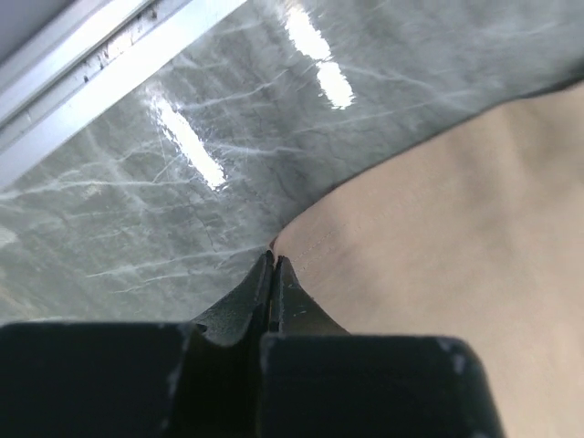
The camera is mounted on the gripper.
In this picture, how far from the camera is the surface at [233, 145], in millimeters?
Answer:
About 158 mm.
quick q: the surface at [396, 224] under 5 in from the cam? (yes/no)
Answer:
No.
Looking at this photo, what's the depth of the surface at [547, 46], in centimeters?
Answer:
About 14.6 cm.
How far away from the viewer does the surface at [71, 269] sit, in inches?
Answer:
About 7.0 in.
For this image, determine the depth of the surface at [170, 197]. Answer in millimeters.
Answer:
About 165 mm.
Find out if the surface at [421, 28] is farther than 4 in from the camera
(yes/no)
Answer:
Yes.
